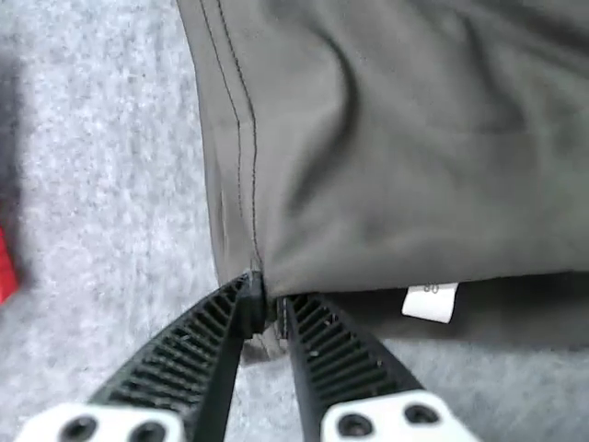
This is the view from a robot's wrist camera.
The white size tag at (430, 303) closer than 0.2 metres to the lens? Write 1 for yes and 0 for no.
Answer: 1
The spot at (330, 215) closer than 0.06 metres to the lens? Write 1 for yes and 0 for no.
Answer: 0
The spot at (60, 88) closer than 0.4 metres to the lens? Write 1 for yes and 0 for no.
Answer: 1
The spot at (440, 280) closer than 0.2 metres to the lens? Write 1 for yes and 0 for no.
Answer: 1
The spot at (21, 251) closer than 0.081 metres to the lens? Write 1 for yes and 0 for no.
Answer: 0
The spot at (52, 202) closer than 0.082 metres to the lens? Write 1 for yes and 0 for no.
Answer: 0
